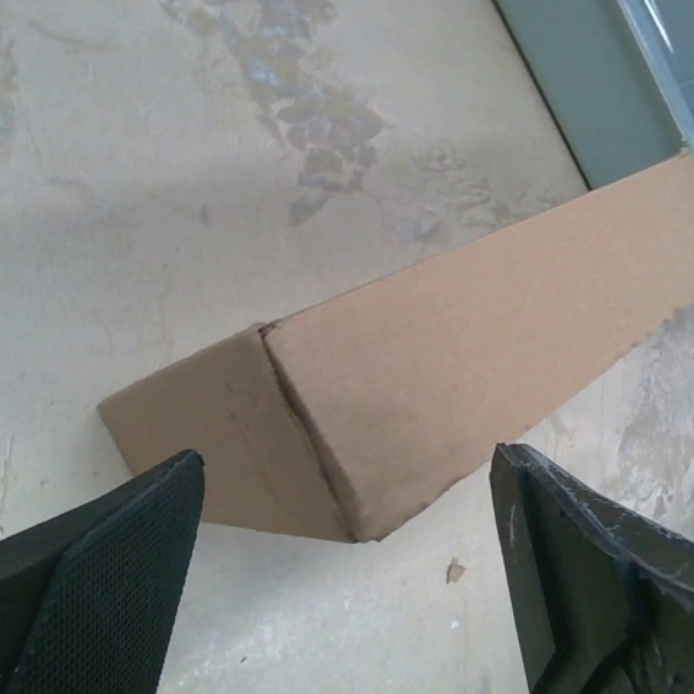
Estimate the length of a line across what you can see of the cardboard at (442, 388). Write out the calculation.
Real size ≈ 5.9 cm
Opposite edges: (396, 274), (475, 468)
Apparent size = √((475 - 396)² + (468 - 274)²) = 209 px
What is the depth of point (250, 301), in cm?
35.2
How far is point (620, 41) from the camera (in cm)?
46.3
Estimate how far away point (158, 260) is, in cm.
32.5
